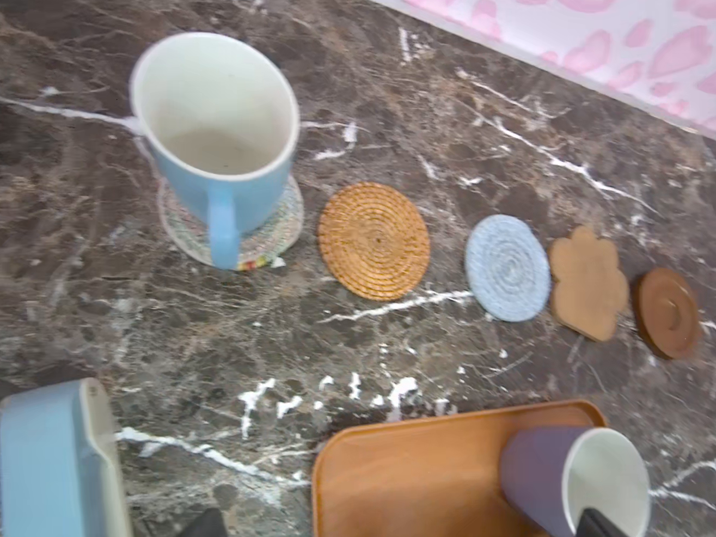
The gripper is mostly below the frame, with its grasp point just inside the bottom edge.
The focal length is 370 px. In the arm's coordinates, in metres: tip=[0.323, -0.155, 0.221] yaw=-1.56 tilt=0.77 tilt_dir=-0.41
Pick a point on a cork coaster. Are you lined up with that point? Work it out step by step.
Cork coaster: pixel (373, 233)
Going straight down, the gripper lands at: (293, 451)
Offset right in the image ≈ 0.061 m
Offset up in the image ≈ 0.177 m
Image right, in the arm's axes = (cos(yaw), sin(yaw)) = (cos(-1.56), sin(-1.56)) = (0.011, -1.000)
Image up, in the arm's axes = (-sin(yaw), cos(yaw)) = (1.000, 0.011)
Move = offset right × image right + offset up × image up = 0.061 × (0.011, -1.000) + 0.177 × (1.000, 0.011) = (0.178, -0.059) m
Target = tip + move = (0.323, -0.155) + (0.178, -0.059) = (0.501, -0.214) m
Length of the move = √(0.178² + (-0.059)²) = 0.188 m
Lined up (within 0.02 m)? 0.188 ≥ 0.02, so no
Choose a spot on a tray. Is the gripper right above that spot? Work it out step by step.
Tray: pixel (412, 512)
Going straight down, the gripper lands at: (293, 451)
Offset right in the image ≈ 0.100 m
Offset up in the image ≈ -0.050 m
Image right, in the arm's axes = (cos(yaw), sin(yaw)) = (cos(-1.56), sin(-1.56)) = (0.011, -1.000)
Image up, in the arm's axes = (-sin(yaw), cos(yaw)) = (1.000, 0.011)
Move = offset right × image right + offset up × image up = 0.100 × (0.011, -1.000) + (-0.050) × (1.000, 0.011) = (-0.049, -0.101) m
Target = tip + move = (0.323, -0.155) + (-0.049, -0.101) = (0.274, -0.256) m
Length of the move = √((-0.049)² + (-0.101)²) = 0.112 m
Lined up (within 0.02 m)? 0.112 ≥ 0.02, so no
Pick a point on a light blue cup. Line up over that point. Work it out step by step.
Light blue cup: pixel (213, 99)
Going straight down, the gripper lands at: (293, 451)
Offset right in the image ≈ -0.071 m
Offset up in the image ≈ 0.213 m
Image right, in the arm's axes = (cos(yaw), sin(yaw)) = (cos(-1.56), sin(-1.56)) = (0.011, -1.000)
Image up, in the arm's axes = (-sin(yaw), cos(yaw)) = (1.000, 0.011)
Move = offset right × image right + offset up × image up = -0.071 × (0.011, -1.000) + 0.213 × (1.000, 0.011) = (0.212, 0.073) m
Target = tip + move = (0.323, -0.155) + (0.212, 0.073) = (0.535, -0.082) m
Length of the move = √(0.212² + 0.073²) = 0.224 m
Lined up already (within 0.02 m)? 0.224 ≥ 0.02, so no
